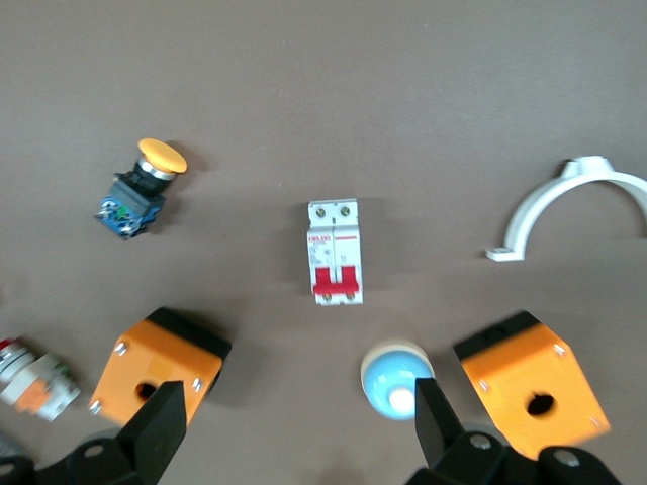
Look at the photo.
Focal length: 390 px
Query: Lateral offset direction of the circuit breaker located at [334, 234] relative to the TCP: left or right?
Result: Looks like right.
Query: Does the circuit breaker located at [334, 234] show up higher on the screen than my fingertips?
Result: Yes.
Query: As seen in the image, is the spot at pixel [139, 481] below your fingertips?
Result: Yes.
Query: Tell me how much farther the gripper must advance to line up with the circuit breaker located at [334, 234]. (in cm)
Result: Around 11.0 centimetres to go.
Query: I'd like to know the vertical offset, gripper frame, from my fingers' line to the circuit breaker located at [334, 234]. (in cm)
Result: 5.4 centimetres up.
